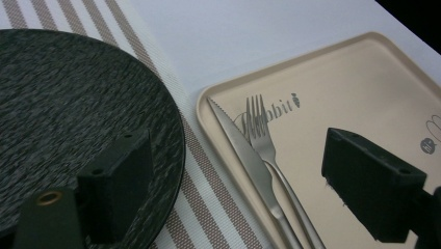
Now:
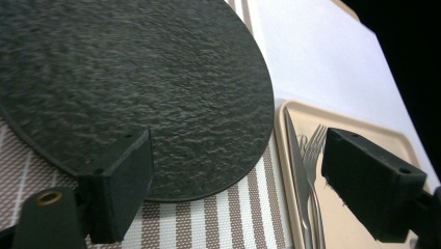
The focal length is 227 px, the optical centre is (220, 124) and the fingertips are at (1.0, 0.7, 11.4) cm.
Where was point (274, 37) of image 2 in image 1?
[166, 25]
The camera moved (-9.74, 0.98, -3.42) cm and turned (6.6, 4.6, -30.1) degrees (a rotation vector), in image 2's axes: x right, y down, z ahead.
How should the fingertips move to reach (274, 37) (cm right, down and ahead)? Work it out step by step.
In image 1: (166, 25)
Lens distortion: small
Corrected for the turn = (166, 25) rotated by (-6.6, -4.6, 30.1) degrees = (199, 35)
Parallax in x = 199 - 274 = -75 px
Pixels from centre = 199 - 220 = -21 px
Depth = (focal length * move right - pixels from centre * move ahead) / parallax = (227 * (-9.74) - (-21) * (-3.42)) / (-75) = (-2210.98 - 71.82) / (-75) = -2282.8 / (-75) = 30.4 cm
Right of the camera ≈ 7.2 cm
Down from the camera ≈ -11.8 cm
From the fingertips = (right, down, depth) - fingertips = (7.2, -11.8, 30.4) - (1.0, 0.7, 11.4) = (6.2, -12.5, 19.0) cm
Between the fingers? no
